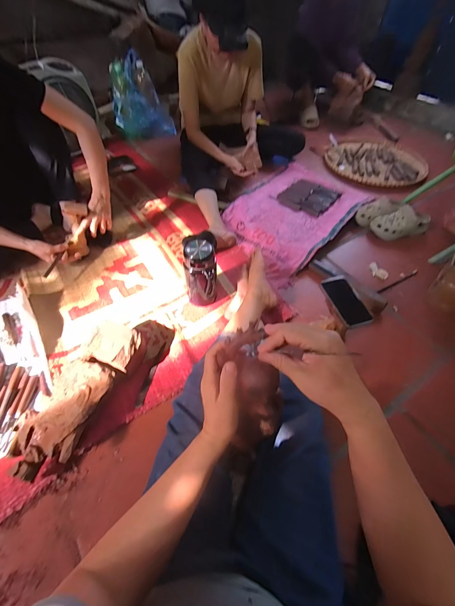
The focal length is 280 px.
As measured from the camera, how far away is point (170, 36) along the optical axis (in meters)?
1.505

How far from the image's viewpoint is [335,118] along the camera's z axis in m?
1.698

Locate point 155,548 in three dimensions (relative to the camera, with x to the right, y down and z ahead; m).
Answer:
(-0.082, 0.280, 0.321)

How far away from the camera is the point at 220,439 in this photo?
37.1 centimetres

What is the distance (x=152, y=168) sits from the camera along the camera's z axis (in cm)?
144.0

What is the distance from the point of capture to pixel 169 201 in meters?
1.275

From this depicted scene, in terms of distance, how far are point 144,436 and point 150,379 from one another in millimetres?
142

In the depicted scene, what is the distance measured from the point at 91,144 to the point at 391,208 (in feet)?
3.628

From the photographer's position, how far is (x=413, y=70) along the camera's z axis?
1.732 meters

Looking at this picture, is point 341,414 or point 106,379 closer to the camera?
point 341,414

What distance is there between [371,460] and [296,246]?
2.818 ft

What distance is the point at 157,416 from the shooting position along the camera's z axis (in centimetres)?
71.8

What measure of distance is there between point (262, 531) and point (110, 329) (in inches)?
22.30

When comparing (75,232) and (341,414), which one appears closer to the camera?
(341,414)

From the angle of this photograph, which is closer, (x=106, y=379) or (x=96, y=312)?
(x=106, y=379)

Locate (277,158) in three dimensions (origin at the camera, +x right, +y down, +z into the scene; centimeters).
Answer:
(25.2, -73.3, 143.1)

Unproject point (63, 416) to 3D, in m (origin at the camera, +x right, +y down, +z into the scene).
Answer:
(-0.367, 0.254, 0.629)

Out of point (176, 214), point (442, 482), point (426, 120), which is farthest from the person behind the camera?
point (426, 120)

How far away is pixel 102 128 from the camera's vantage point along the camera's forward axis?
150.7 cm

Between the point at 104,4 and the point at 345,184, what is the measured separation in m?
1.502

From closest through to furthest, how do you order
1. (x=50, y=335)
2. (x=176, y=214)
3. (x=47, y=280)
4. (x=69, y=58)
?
(x=50, y=335), (x=47, y=280), (x=176, y=214), (x=69, y=58)

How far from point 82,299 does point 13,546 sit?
2.064 ft

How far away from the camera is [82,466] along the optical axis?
0.642 m
